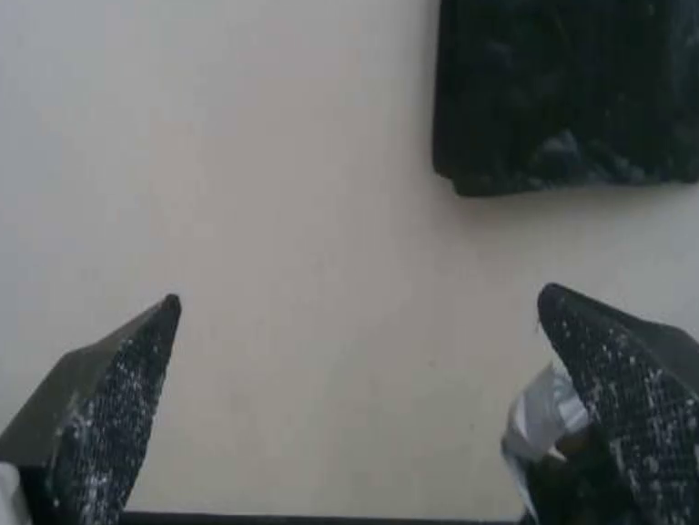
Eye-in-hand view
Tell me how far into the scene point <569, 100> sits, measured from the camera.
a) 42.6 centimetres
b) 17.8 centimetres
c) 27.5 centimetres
a)
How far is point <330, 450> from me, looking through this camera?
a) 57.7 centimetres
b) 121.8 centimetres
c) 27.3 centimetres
a)
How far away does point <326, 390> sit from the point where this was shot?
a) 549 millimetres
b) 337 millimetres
a)
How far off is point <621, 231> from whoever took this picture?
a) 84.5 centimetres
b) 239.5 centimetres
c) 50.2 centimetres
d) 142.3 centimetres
c)
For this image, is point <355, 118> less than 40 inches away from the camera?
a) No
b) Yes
b)
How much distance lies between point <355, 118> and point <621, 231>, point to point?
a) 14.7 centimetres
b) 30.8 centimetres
b)
